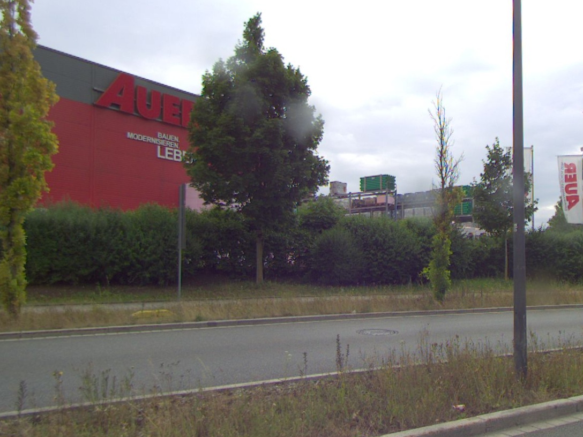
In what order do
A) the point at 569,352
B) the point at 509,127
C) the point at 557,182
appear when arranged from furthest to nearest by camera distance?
the point at 557,182, the point at 569,352, the point at 509,127

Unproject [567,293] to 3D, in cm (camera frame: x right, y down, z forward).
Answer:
(832, 216, 1490)

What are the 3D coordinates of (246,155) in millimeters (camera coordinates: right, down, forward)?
(-1468, -2062, 18515)

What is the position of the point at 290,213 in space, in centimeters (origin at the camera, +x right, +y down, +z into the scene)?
(1, -17, 1998)

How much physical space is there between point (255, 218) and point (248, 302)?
816 cm

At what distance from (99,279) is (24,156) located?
9.01m

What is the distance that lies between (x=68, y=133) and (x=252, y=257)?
46.8ft

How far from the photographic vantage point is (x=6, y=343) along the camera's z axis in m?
8.35

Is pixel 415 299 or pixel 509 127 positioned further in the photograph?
pixel 415 299

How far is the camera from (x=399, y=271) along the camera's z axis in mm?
22141

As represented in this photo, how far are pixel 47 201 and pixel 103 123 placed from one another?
41.7 ft

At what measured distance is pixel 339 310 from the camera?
1141 centimetres

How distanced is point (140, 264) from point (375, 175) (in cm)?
1982

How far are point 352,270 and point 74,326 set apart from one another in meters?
13.3

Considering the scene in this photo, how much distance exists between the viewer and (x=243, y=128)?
1840 centimetres

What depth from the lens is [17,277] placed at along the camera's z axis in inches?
421

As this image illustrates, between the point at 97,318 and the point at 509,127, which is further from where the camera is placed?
the point at 97,318

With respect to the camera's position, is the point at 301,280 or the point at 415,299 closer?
the point at 415,299

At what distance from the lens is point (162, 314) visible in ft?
34.0

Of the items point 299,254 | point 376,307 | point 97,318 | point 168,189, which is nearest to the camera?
point 97,318

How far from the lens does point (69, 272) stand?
57.7ft

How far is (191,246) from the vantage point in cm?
1965

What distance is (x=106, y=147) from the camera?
31647mm
